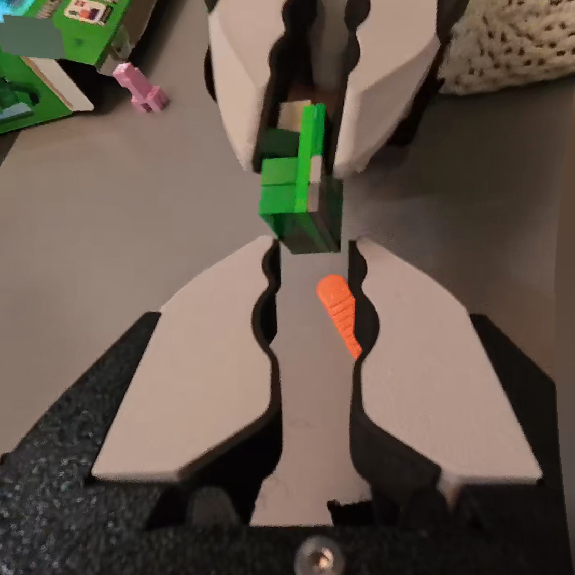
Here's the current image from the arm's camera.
- foreground pick, the surface at <391, 159> vs the surface at <284, 8>: the surface at <284, 8>
- viewer distance to the surface at <185, 290>: 10.4 cm
- distance camera to the surface at <233, 294>: 10.2 cm
- 3D distance between the surface at <233, 294> and the surface at <425, 402>: 5.1 cm
- camera depth of the surface at <362, 276>: 11.0 cm
- depth to the surface at <425, 402>: 7.3 cm
- sensor-to-surface at <324, 493> distance: 17.0 cm
